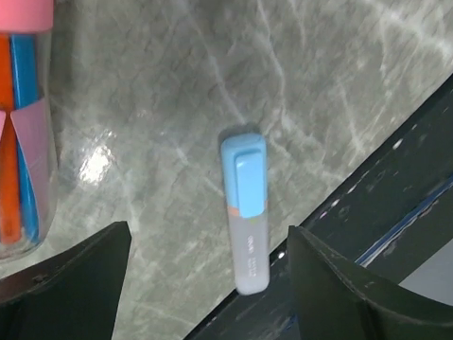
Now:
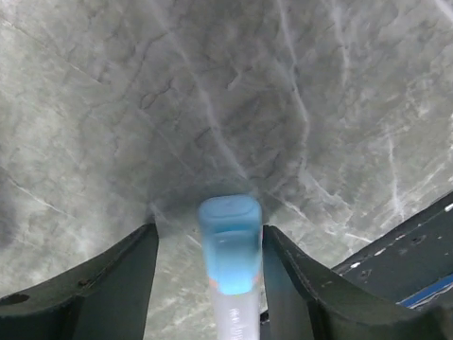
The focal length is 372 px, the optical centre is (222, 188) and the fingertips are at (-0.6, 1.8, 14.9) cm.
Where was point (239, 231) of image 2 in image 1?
[253, 154]
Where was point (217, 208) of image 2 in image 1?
[235, 140]
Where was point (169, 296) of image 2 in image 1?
[192, 240]
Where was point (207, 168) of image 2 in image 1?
[217, 116]
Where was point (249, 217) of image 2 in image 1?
[258, 145]
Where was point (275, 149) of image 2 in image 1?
[263, 98]
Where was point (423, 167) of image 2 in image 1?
[370, 109]
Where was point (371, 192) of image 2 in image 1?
[336, 133]
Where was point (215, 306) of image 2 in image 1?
[233, 236]
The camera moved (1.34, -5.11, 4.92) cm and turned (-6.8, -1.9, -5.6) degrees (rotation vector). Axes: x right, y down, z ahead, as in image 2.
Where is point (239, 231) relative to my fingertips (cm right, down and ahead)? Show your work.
In image 1: (253, 154)
Lens distortion: small
With the camera's turn undone = (253, 154) rotated by (6.8, 1.9, 5.6) degrees = (272, 113)
Parallax in y = 113 - 231 = -118 px
Pixels from centre = 113 - 188 = -75 px
Depth = (focal length * move down - pixels from centre * move ahead) / parallax = (372 * (-5.11) - (-75) * 4.92) / (-118) = (-1900.92 - (-369)) / (-118) = -1531.92 / (-118) = 13.0 cm
Right of the camera = (x - centre x) * depth / focal length = (239 - 222) * 13.0 / 372 = 0.6 cm
Down from the camera = (y - centre y) * depth / focal length = (231 - 188) * 13.0 / 372 = 1.5 cm
Offset = (right, down, depth) - fingertips = (0.6, 1.5, 13.0) - (-0.6, 1.8, 14.9) = (1.2, -0.3, -1.9) cm
Is that point where the fingertips would close? maybe
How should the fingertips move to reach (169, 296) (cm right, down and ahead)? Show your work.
In image 1: (192, 240)
Lens distortion: small
With the camera's turn undone = (192, 240) rotated by (6.8, 1.9, 5.6) degrees = (202, 193)
Parallax in y = 193 - 296 = -103 px
Pixels from centre = 193 - 188 = 5 px
Depth = (focal length * move down - pixels from centre * move ahead) / parallax = (372 * (-5.11) - 5 * 4.92) / (-103) = (-1900.92 - 24.6) / (-103) = -1925.52 / (-103) = 18.7 cm
Right of the camera = (x - centre x) * depth / focal length = (169 - 222) * 18.7 / 372 = -2.7 cm
Down from the camera = (y - centre y) * depth / focal length = (296 - 188) * 18.7 / 372 = 5.4 cm
Offset = (right, down, depth) - fingertips = (-2.7, 5.4, 18.7) - (-0.6, 1.8, 14.9) = (-2.1, 3.6, 3.8) cm
Is that point where the fingertips would close? no
